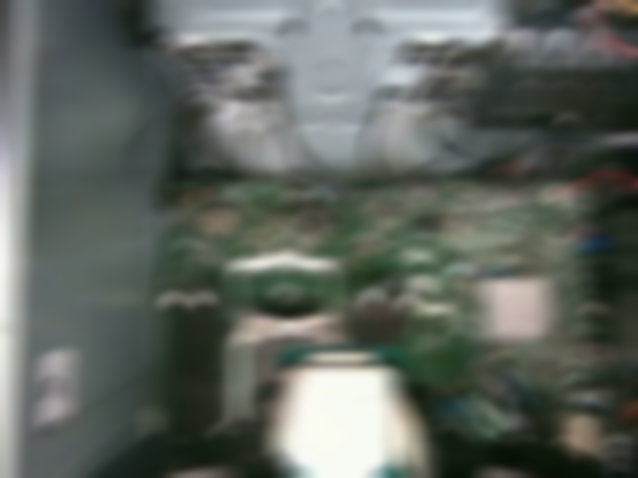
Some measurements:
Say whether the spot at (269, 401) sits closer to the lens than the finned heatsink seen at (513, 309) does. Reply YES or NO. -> YES
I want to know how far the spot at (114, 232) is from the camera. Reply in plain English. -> Along the camera's viewing axis, the spot at (114, 232) is 22.2 cm out.
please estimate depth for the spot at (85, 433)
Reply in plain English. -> The spot at (85, 433) appears at a camera distance of 19.4 cm.
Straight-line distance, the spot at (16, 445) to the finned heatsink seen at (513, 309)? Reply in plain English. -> The real-world distance between the spot at (16, 445) and the finned heatsink seen at (513, 309) is approximately 27.9 cm.
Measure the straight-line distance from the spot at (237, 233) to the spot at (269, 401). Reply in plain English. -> The spot at (237, 233) and the spot at (269, 401) sit about 16.8 cm from each other.
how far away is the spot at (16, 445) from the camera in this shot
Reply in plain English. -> The spot at (16, 445) appears at a camera distance of 14.8 cm.
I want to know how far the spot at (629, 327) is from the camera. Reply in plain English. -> The spot at (629, 327) lies at roughly 24.3 cm from the camera.
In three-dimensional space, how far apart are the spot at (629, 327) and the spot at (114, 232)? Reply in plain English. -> The straight-line distance between the spot at (629, 327) and the spot at (114, 232) is 31.5 cm.
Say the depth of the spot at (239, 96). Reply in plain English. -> The photo places the spot at (239, 96) at a depth of 28.8 cm.
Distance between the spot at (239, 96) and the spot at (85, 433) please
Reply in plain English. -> The spot at (85, 433) lies at a distance from the spot at (239, 96) of about 23.0 cm.
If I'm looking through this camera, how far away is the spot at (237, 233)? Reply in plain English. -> Along the camera's viewing axis, the spot at (237, 233) is 28.6 cm out.
